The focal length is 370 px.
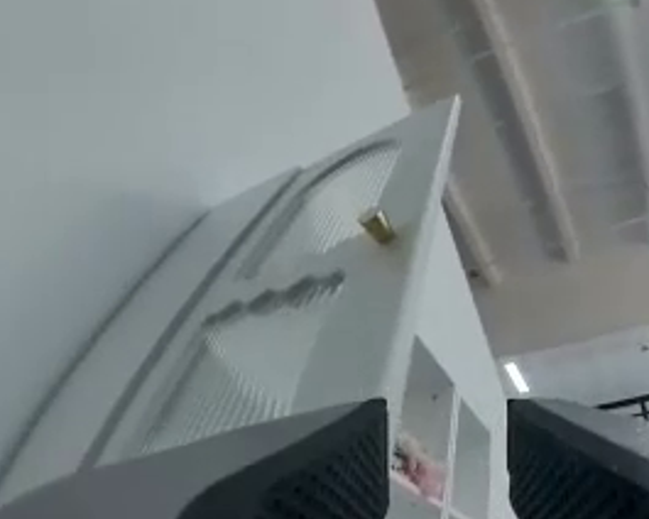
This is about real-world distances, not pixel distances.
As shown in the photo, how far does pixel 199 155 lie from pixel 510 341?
5668 mm

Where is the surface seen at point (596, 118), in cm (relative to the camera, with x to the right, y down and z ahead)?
(319.0, -171.4, 342.9)

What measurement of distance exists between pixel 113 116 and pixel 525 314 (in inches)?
229.54

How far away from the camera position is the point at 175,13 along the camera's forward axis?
0.80 metres

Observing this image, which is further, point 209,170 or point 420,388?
point 420,388

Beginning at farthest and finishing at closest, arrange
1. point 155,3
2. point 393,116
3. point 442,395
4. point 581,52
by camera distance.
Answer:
point 581,52 → point 393,116 → point 442,395 → point 155,3

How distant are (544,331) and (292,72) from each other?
541.4 cm

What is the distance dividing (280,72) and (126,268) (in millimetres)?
757

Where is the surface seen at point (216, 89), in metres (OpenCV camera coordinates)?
(-0.276, -0.399, 0.870)

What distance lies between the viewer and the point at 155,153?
0.71m

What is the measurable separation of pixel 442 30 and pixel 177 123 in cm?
407.6

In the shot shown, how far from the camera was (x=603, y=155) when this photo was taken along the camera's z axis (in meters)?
3.66

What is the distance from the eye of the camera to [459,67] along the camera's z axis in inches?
151.71

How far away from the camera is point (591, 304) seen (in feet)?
14.94

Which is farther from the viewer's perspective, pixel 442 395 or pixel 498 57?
pixel 498 57

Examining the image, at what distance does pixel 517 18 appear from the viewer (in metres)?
3.18

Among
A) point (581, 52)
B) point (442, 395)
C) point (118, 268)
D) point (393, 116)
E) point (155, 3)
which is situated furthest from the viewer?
point (581, 52)

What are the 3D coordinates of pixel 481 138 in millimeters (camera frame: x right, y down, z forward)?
(1962, -1580, 4297)

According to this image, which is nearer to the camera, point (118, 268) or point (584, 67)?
point (118, 268)

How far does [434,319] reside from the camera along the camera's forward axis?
4.991ft

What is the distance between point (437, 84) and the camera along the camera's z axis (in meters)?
4.12

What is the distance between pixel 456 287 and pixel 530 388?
4.75m

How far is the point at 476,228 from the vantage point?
16.947ft
